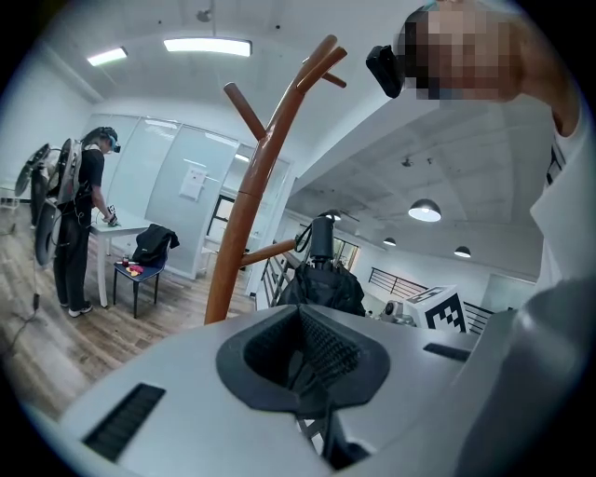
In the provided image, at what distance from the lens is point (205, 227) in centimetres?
204.8

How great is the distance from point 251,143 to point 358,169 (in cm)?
249.8

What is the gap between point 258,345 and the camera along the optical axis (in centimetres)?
6.5

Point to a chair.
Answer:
(141, 271)

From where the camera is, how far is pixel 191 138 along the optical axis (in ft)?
5.758

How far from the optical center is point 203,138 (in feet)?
5.974

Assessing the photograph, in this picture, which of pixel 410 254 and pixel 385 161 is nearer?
pixel 385 161

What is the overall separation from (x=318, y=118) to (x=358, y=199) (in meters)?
3.241

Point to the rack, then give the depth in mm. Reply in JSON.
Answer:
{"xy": [252, 206], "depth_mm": 175}

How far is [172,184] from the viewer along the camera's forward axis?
178.7cm

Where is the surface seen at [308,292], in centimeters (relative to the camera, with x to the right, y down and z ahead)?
(1.4, 6.6, 16.2)

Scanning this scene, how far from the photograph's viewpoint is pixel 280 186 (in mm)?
2311

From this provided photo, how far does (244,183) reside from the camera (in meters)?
0.171

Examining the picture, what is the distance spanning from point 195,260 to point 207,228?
586 millimetres

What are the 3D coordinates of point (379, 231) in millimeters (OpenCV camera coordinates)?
(3464, -235, 5421)

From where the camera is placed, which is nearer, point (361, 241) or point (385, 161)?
point (385, 161)

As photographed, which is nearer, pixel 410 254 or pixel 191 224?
pixel 191 224

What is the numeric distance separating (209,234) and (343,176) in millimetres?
4972

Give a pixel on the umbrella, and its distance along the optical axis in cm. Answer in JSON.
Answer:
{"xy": [321, 280], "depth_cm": 16.4}

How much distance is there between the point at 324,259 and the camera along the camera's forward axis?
184 millimetres
